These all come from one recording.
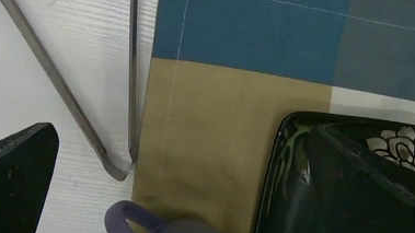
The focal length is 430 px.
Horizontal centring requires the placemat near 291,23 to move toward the left.
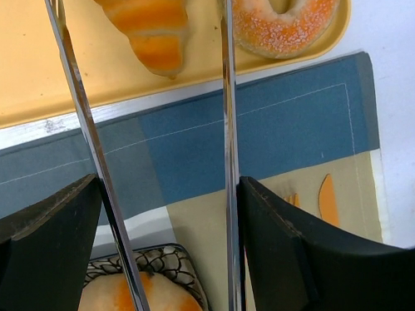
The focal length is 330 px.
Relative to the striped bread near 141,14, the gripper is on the right.
